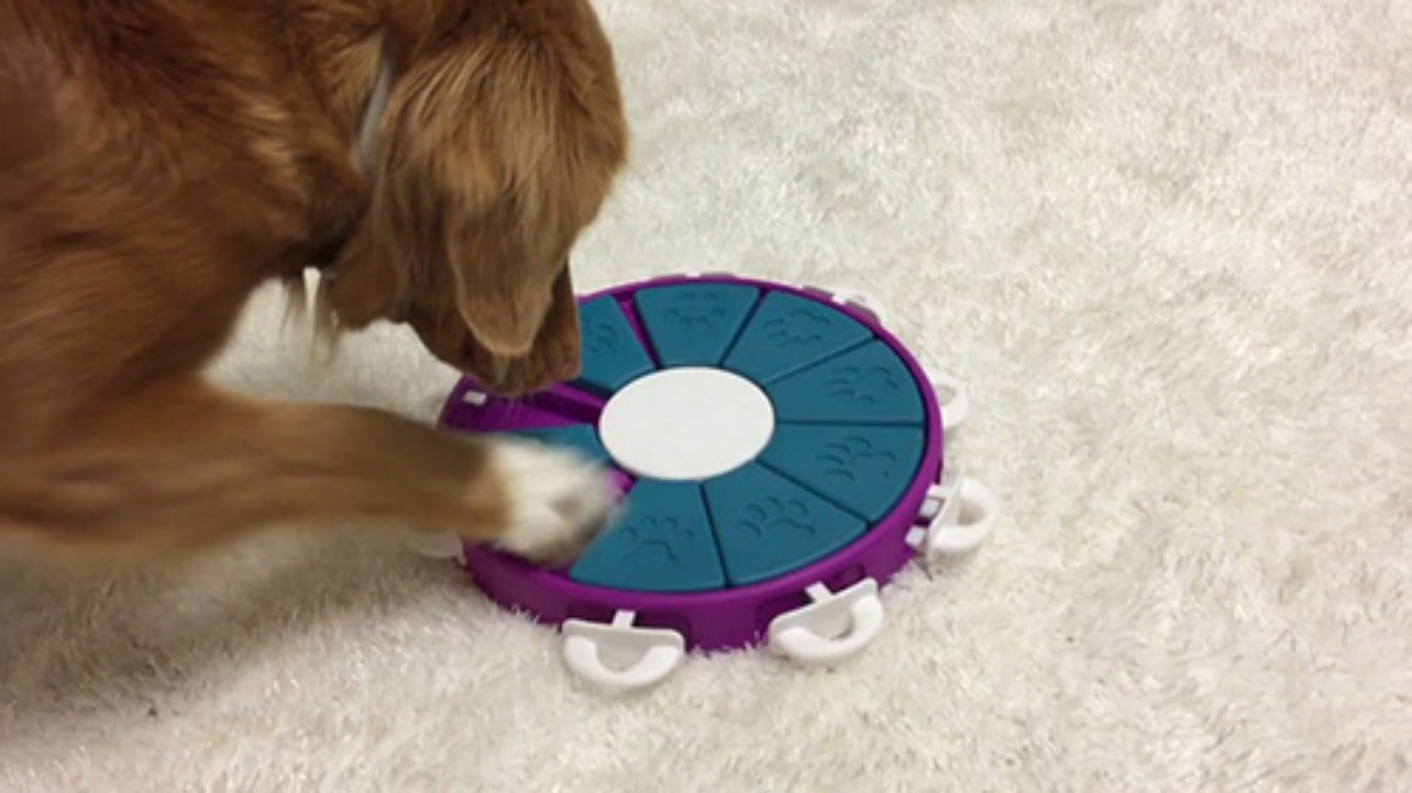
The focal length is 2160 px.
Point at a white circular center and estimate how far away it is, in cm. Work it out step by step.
Position in the image: (687, 424)
Edges: (600, 433), (772, 416)
Span in pixels = √((772 − 600)² + (433 − 416)²) = 173 px
Physical span ≈ 9.6 cm
Distance = focal length × physical span / span in pixels = 2160 × 9.6 / 173 = 119.9 cm
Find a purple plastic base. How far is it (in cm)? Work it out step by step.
Position in the image: (696, 608)
Edges: (470, 546), (916, 512)
Span in pixels = √((916 − 470)² + (546 − 512)²) = 447 px
Physical span ≈ 23.2 cm
Distance = focal length × physical span / span in pixels = 2160 × 23.2 / 447 = 112.1 cm
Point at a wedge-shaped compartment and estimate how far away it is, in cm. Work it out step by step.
Position in the image: (772, 523)
Edges: (707, 506), (859, 534)
Span in pixels = √((859 − 707)² + (534 − 506)²) = 155 px
Physical span ≈ 8.1 cm
Distance = focal length × physical span / span in pixels = 2160 × 8.1 / 155 = 112.9 cm
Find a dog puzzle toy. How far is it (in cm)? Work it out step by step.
Position in the image: (735, 478)
Edges: (458, 551), (961, 421)
Span in pixels = √((961 − 458)² + (551 − 421)²) = 520 px
Physical span ≈ 28.0 cm
Distance = focal length × physical span / span in pixels = 2160 × 28.0 / 520 = 116.3 cm
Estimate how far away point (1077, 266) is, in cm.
137.3
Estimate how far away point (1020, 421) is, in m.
1.254
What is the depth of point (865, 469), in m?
1.157
